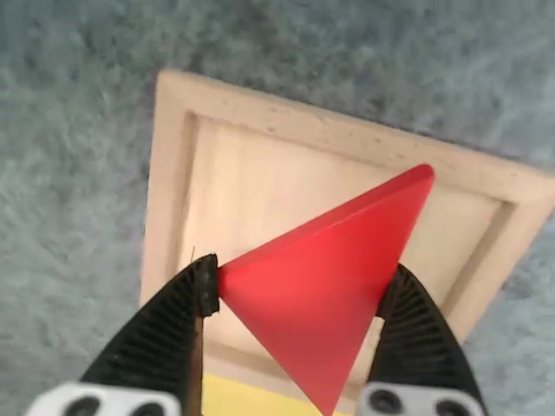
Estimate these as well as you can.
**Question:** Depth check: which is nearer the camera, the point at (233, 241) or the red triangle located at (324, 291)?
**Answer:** the red triangle located at (324, 291)

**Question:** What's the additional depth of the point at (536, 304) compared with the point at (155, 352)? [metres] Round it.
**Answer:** about 0.05 m

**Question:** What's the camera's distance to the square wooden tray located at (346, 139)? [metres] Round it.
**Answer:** about 0.12 m

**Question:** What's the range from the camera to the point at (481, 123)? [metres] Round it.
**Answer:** about 0.11 m

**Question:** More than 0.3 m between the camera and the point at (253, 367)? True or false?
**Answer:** false

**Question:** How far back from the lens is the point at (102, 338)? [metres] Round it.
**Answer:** about 0.18 m

